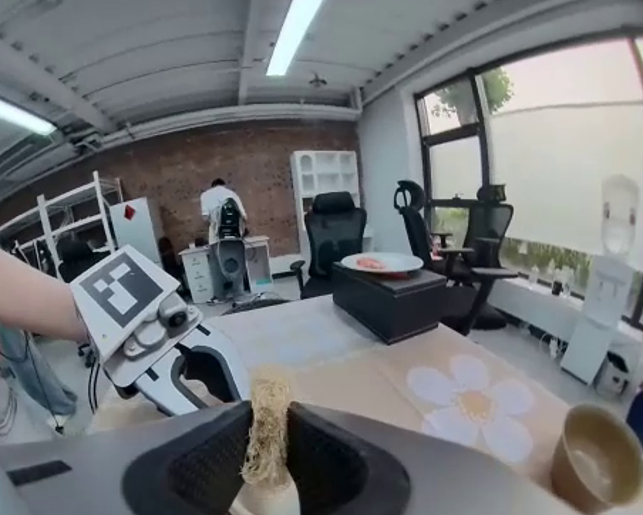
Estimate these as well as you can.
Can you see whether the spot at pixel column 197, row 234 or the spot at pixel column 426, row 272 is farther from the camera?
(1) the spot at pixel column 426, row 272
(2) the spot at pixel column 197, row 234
2
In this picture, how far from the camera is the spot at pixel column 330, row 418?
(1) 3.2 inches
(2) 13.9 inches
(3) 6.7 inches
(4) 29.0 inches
1
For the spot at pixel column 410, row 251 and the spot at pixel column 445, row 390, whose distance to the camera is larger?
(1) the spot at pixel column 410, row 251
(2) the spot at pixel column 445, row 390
1
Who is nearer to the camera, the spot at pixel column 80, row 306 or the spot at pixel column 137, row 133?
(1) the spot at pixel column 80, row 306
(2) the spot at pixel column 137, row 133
1
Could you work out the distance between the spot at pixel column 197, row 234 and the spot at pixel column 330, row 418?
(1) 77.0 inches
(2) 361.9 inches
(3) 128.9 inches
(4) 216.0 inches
3
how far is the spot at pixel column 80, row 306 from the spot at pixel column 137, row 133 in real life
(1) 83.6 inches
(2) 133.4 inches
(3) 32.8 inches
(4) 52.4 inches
2
